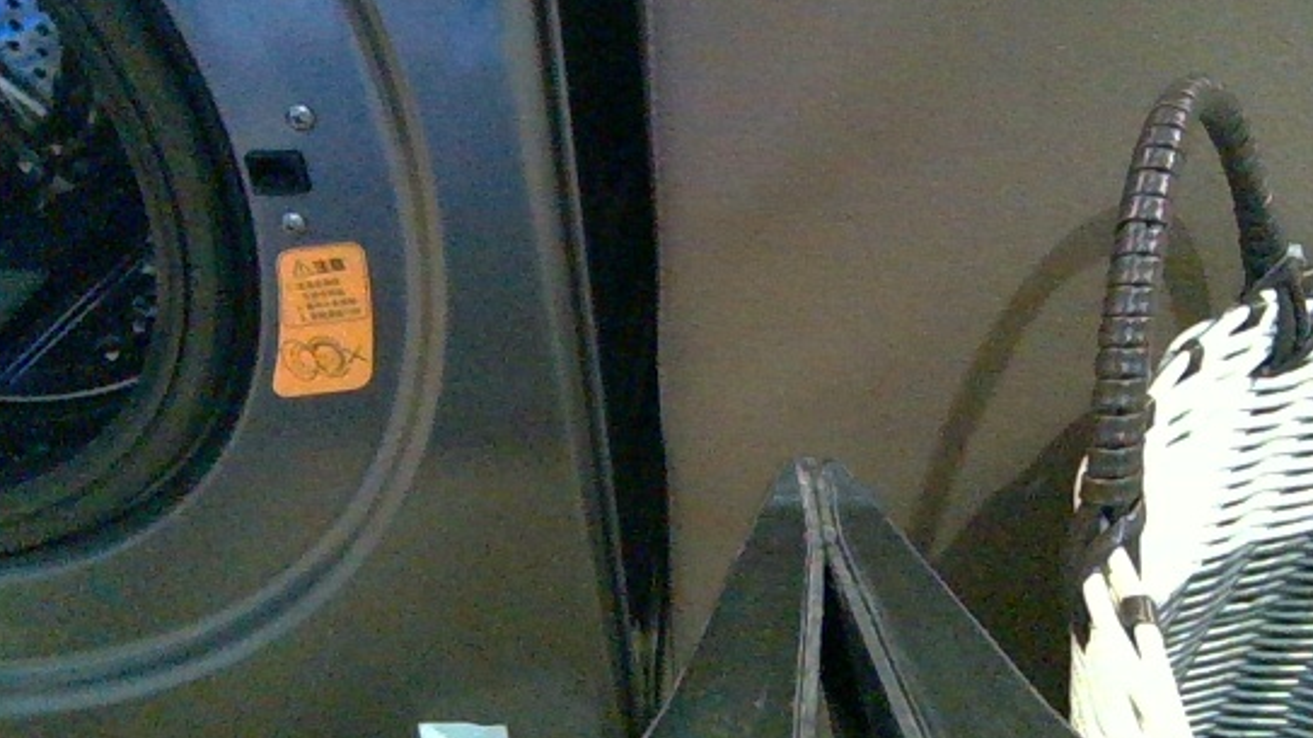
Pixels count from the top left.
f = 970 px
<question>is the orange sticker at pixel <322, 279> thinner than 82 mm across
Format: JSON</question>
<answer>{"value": true}</answer>
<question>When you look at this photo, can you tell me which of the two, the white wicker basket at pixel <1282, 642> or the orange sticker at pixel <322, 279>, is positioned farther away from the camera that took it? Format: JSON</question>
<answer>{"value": "white wicker basket"}</answer>
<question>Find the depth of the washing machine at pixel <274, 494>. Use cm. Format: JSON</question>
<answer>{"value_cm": 37.5}</answer>
